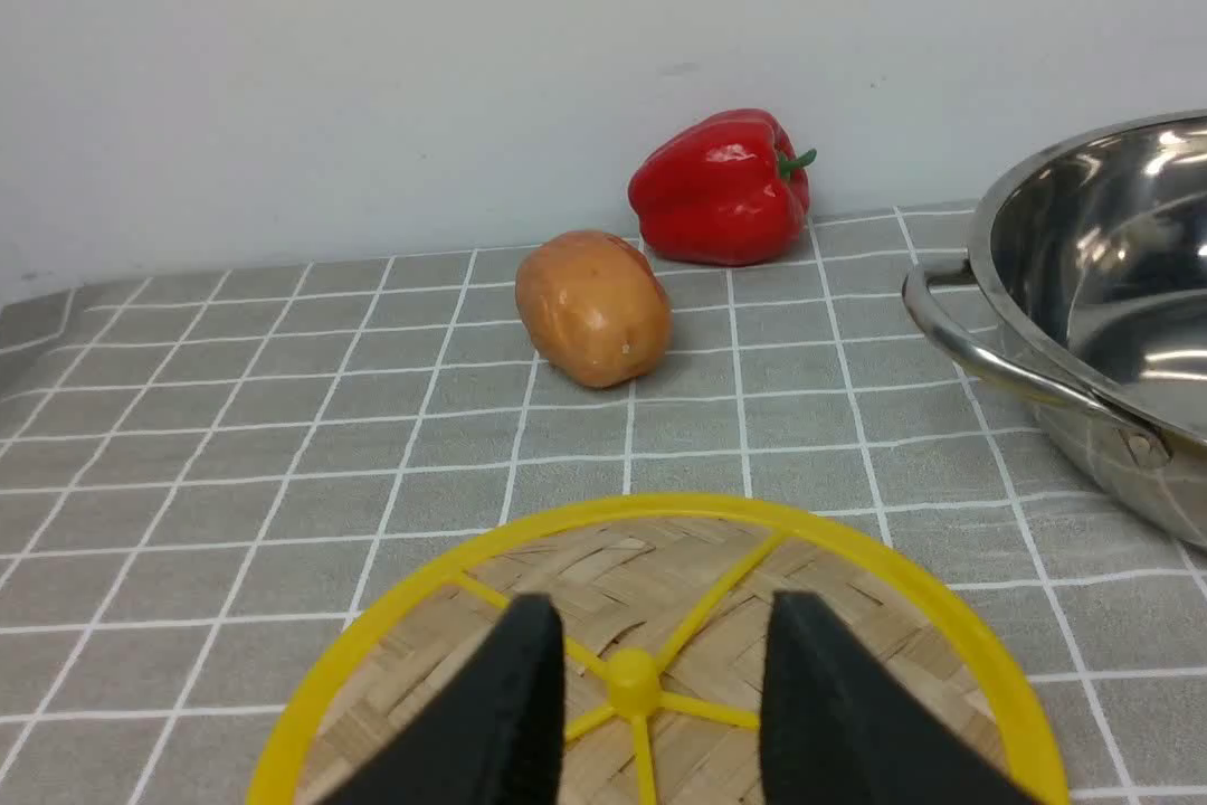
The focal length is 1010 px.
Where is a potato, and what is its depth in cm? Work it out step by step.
Location: (592, 306)
Opposite edges: (529, 337), (657, 281)
Span in the image = √((657 − 529)² + (337 − 281)²) = 140 px
Physical span ≈ 6.0 cm
Distance from the camera = focal length × physical span ÷ span in the image = 1010 × 6.0 ÷ 140 = 43.3 cm
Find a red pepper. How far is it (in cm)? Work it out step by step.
Location: (722, 187)
Opposite edges: (627, 187), (808, 187)
Span in the image = 808 − 627 = 181 px
Physical span ≈ 9.3 cm
Distance from the camera = focal length × physical span ÷ span in the image = 1010 × 9.3 ÷ 181 = 51.9 cm
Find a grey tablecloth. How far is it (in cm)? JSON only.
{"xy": [202, 447], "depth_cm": 44.3}
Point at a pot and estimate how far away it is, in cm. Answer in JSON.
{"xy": [1186, 337], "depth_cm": 42.6}
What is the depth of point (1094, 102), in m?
0.517
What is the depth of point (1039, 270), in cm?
42.3
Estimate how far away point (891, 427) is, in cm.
40.1
